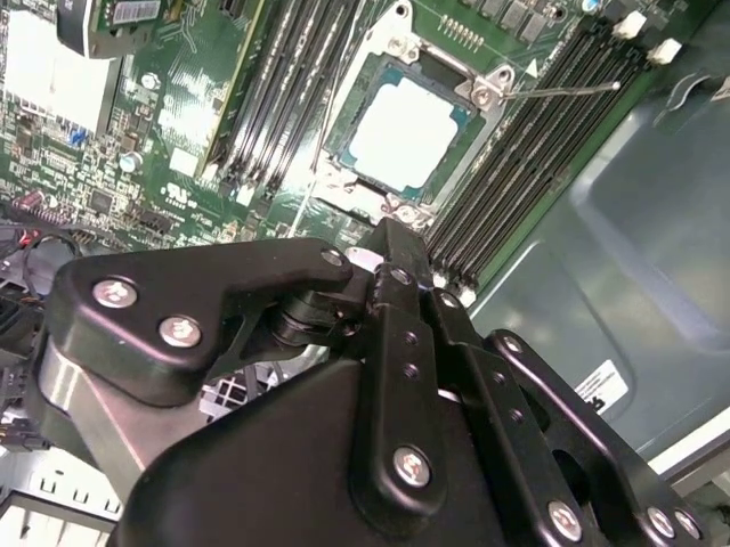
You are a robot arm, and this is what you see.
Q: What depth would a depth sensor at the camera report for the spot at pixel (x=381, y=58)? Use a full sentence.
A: Along the camera's viewing axis, the spot at pixel (x=381, y=58) is 21.0 cm out.
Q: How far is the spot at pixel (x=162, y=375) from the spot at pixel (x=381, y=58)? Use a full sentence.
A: The distance separating the spot at pixel (x=162, y=375) and the spot at pixel (x=381, y=58) is roughly 18.7 cm.
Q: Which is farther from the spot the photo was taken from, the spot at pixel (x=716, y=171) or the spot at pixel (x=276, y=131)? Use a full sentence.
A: Comparing how far the spot at pixel (x=716, y=171) and the spot at pixel (x=276, y=131) are from the camera, the farther is the spot at pixel (x=276, y=131).
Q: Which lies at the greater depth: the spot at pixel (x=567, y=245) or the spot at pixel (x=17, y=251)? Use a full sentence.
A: Out of the spot at pixel (x=567, y=245) and the spot at pixel (x=17, y=251), the one further from the camera is the spot at pixel (x=17, y=251).
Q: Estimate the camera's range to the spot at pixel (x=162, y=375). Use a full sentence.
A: Measured from the camera, the spot at pixel (x=162, y=375) is 6.7 cm away.
